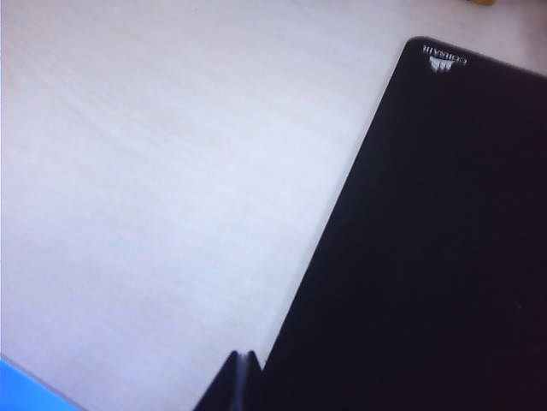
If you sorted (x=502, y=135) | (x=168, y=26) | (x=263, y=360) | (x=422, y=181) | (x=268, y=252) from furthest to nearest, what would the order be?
(x=168, y=26) > (x=502, y=135) > (x=422, y=181) > (x=268, y=252) > (x=263, y=360)

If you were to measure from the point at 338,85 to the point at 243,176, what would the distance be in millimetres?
91

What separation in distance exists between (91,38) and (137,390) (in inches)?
8.11

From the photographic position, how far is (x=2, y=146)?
7.33 inches

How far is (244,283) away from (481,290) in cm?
9.8

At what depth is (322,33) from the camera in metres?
0.264

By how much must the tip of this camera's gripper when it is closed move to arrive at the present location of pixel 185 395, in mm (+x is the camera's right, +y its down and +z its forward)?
(-22, 27, 36)

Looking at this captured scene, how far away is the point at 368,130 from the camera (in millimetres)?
212

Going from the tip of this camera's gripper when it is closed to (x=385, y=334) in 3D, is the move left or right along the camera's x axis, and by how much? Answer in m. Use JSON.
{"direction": "right", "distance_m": 0.049}

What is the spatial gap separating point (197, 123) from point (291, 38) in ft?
0.324

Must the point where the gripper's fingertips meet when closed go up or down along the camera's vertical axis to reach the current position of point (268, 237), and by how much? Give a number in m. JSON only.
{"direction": "up", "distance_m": 0.022}

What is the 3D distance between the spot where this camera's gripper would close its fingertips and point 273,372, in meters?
0.046

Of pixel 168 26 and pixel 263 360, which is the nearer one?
pixel 263 360

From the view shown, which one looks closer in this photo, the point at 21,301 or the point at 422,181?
the point at 21,301

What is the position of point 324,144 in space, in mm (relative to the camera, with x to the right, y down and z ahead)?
(24, -32, 207)

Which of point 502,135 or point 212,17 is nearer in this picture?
point 502,135

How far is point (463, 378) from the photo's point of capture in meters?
0.141

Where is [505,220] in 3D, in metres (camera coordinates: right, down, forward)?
(0.106, 0.008, 0.183)

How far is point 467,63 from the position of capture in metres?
0.252

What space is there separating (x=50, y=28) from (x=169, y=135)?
0.119m

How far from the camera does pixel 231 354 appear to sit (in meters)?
0.138

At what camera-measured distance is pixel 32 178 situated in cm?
17.8

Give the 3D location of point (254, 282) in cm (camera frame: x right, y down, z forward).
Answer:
(-1.0, 3.2, 15.9)

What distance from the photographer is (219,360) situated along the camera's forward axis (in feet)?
0.460

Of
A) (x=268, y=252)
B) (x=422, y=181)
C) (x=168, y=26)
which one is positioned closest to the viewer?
(x=268, y=252)

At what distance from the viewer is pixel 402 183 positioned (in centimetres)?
19.1

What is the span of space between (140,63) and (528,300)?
0.231 meters
